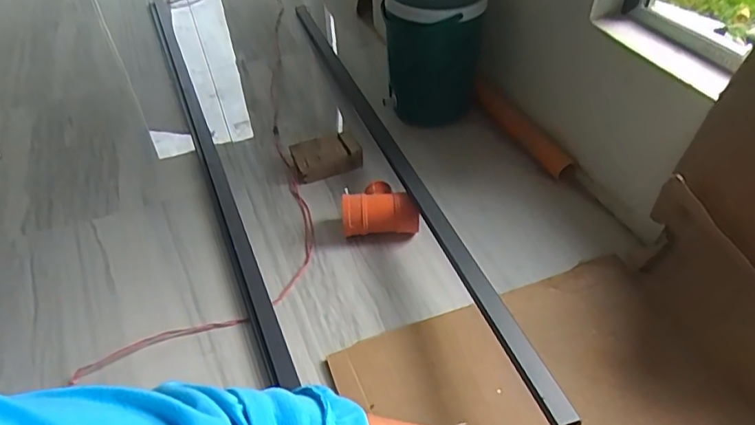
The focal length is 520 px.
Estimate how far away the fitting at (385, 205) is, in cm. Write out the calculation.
Edge pixels: (340, 208), (418, 208)
Physical size: about 16.5 cm
Apparent size = 418 - 340 = 78 px
Distance = focal length * physical size / apparent size = 520 * 16.5 / 78 = 110.0 cm
